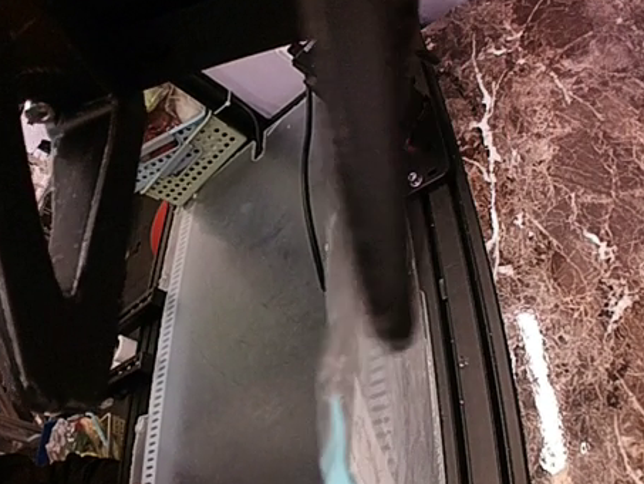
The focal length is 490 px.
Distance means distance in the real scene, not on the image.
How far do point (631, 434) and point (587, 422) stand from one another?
29 mm

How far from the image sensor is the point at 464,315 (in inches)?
13.59

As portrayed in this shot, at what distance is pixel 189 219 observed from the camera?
800mm

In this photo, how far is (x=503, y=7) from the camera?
1.561ft

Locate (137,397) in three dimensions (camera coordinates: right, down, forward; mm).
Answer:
(-275, 226, 660)

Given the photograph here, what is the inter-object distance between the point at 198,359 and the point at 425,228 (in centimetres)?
33.4

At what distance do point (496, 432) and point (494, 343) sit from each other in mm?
62

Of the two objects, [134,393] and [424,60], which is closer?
[424,60]

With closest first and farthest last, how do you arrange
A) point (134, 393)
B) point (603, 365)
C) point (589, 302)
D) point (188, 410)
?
1. point (603, 365)
2. point (589, 302)
3. point (188, 410)
4. point (134, 393)

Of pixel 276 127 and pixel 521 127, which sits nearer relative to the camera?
pixel 521 127

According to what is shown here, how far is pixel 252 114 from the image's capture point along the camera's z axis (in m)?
0.735

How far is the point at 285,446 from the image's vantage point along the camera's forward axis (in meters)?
0.408

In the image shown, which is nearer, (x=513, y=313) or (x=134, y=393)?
(x=513, y=313)

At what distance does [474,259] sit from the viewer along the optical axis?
1.187ft

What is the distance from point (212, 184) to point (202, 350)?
0.316 meters

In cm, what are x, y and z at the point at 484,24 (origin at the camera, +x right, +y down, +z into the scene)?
(17.7, -24.2, 48.5)

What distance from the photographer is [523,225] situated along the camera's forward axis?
1.127 feet

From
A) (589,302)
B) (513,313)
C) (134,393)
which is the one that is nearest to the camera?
(589,302)

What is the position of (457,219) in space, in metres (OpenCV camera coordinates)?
(0.111, -0.019, 0.393)

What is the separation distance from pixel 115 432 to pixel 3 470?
0.466 m

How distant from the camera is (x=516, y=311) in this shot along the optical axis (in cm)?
31.6

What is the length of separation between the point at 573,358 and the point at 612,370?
28 mm

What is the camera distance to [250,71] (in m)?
0.688
